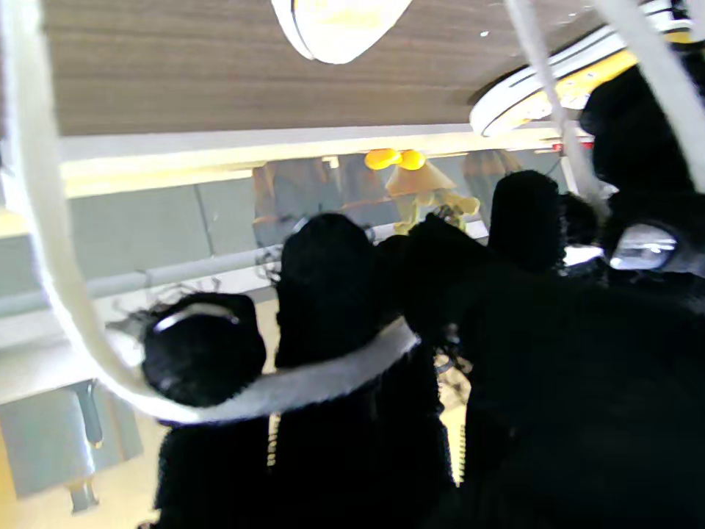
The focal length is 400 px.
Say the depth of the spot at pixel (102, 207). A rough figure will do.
approximately 0.42 meters
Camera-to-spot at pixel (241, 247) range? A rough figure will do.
approximately 0.47 meters
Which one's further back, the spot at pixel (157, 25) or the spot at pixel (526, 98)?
the spot at pixel (526, 98)
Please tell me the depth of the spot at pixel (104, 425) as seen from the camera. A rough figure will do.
approximately 0.39 meters
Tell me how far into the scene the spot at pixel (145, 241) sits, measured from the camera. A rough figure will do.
approximately 0.43 meters
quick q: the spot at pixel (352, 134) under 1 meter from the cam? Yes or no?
yes
